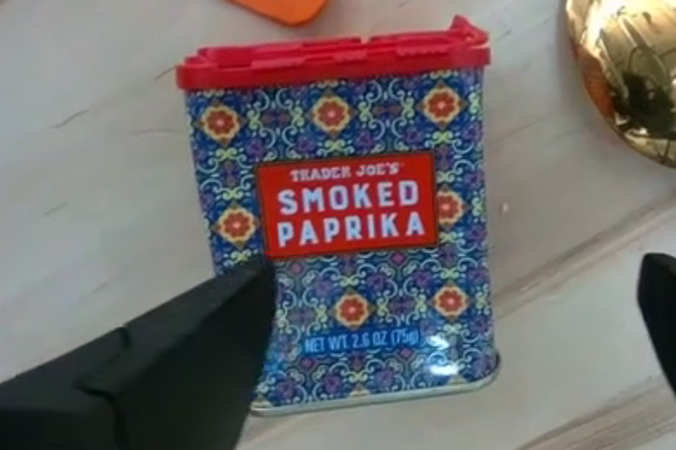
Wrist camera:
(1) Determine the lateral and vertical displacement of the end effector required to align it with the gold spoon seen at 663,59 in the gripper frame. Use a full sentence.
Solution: To line the gripper up with the gold spoon seen at 663,59 in its own frame, it should move 59 mm right and 34 mm up.
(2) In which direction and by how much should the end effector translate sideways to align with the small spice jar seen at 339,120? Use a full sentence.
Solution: The side offset from the fingertips to the small spice jar seen at 339,120 works out to 24 mm left.
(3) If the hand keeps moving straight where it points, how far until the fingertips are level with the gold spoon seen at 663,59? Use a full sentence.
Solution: Along where the gripper points, the separation between its tips and the gold spoon seen at 663,59 is 57 mm.
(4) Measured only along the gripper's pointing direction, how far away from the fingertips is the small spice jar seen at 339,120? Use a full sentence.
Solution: For the fingertips to be even with the small spice jar seen at 339,120, the arm must advance 13 mm.
